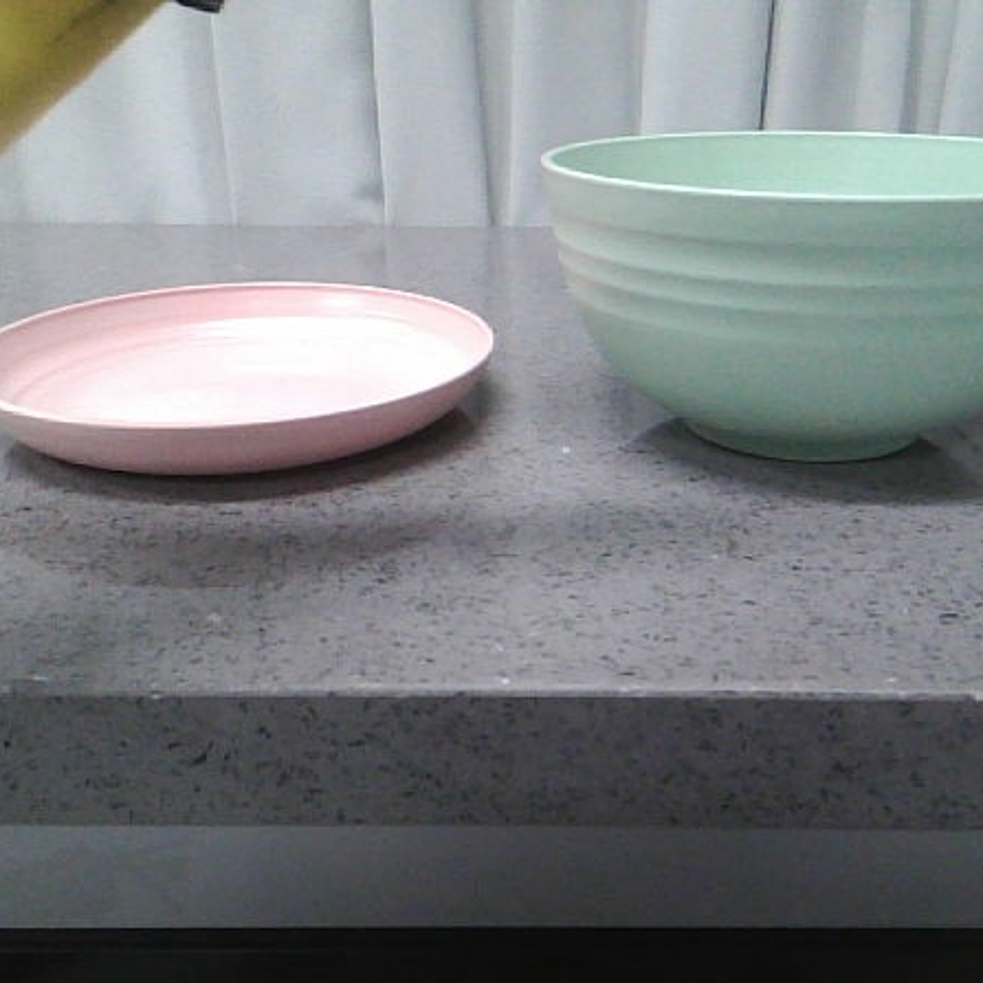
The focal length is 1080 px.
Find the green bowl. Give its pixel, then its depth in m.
(777, 295), 0.308 m
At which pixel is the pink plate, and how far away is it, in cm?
(100, 381), 45.5 cm
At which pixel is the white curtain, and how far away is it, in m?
(341, 111), 0.805 m
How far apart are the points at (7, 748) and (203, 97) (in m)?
0.673
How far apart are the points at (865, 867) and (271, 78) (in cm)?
70.8
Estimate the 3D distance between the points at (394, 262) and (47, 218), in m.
0.276
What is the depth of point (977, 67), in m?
0.780
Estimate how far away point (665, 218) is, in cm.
31.4
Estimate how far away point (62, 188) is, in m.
0.836
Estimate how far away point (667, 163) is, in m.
0.459
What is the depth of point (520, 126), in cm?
80.6
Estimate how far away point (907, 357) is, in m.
0.315
